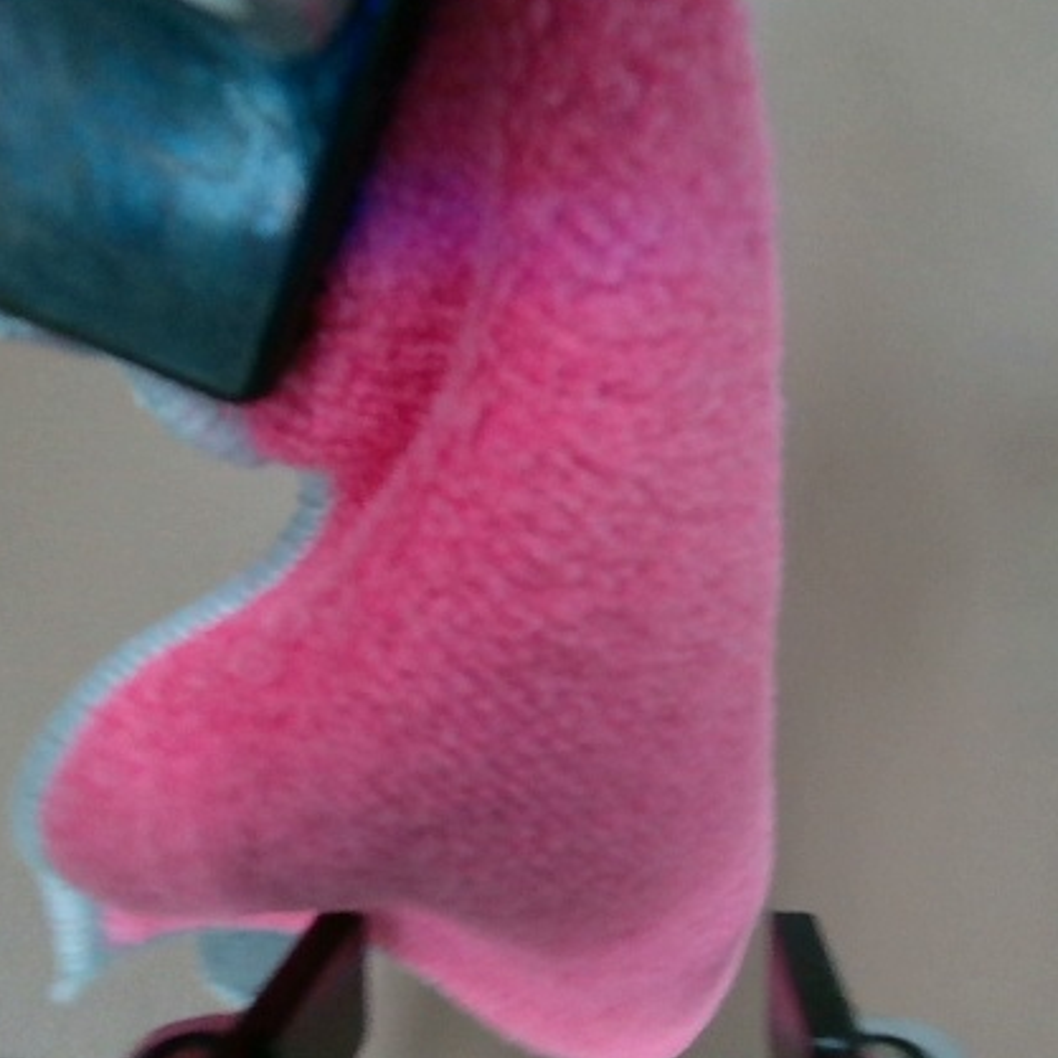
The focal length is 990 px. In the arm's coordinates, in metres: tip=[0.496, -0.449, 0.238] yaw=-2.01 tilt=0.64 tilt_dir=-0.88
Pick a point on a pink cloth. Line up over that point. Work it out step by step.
Pink cloth: pixel (549, 600)
Where the gripper would land: (567, 953)
Gap right in the image: about -0.026 m
Gap up in the image: about 0.014 m
Image right, in the arm's axes = (cos(yaw), sin(yaw)) = (cos(-2.01), sin(-2.01)) = (-0.425, -0.905)
Image up, in the arm's axes = (-sin(yaw), cos(yaw)) = (0.905, -0.425)
Move = gap right * image right + gap up * image up = -0.026 * (-0.425, -0.905) + 0.014 * (0.905, -0.425) = (0.024, 0.018) m
New position = tip + move = (0.496, -0.449) + (0.024, 0.018) = (0.520, -0.431) m
Length of the move = sqrt(0.024^2 + 0.018^2) = 0.030 m
Lined up to begin with (within 0.02 m)? 0.030 >= 0.02, so no
